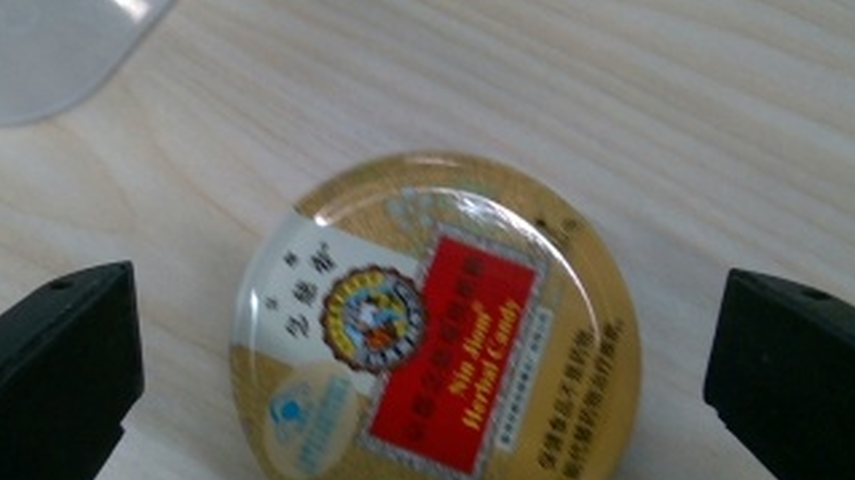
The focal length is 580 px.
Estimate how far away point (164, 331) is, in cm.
12.1
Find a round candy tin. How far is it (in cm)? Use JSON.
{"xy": [438, 349], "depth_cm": 9.8}
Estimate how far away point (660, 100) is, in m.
0.136
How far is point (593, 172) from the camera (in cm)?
13.1
